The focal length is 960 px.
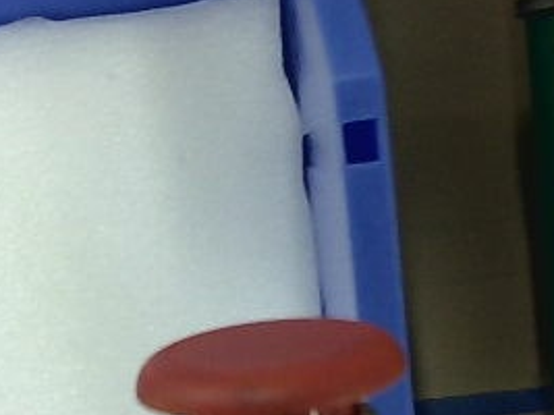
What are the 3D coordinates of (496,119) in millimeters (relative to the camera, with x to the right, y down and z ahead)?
(83, -33, 372)

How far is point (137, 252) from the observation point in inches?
13.29

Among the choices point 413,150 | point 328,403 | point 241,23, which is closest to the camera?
point 328,403

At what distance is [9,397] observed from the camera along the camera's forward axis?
1.110ft

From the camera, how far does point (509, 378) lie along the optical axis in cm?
37.8

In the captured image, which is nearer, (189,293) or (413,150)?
(189,293)

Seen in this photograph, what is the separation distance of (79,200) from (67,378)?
0.064 metres

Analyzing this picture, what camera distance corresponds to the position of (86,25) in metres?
0.333

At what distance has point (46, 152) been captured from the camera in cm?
33.5

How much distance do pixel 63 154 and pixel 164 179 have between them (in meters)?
0.037

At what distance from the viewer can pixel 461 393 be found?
378mm

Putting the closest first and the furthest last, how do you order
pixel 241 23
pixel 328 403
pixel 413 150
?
1. pixel 328 403
2. pixel 241 23
3. pixel 413 150

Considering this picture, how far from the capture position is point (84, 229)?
13.25 inches

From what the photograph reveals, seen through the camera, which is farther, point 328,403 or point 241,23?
point 241,23

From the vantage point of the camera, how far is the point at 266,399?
136mm

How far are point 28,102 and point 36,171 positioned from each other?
0.024 meters

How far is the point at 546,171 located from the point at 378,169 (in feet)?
0.323

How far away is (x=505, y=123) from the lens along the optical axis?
0.372 m

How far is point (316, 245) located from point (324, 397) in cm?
20.1

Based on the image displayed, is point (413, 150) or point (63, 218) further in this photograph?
point (413, 150)

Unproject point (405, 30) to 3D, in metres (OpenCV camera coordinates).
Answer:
(0.048, -0.066, 0.369)

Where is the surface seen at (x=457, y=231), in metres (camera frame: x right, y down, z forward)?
(0.069, 0.009, 0.374)

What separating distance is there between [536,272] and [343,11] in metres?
0.170
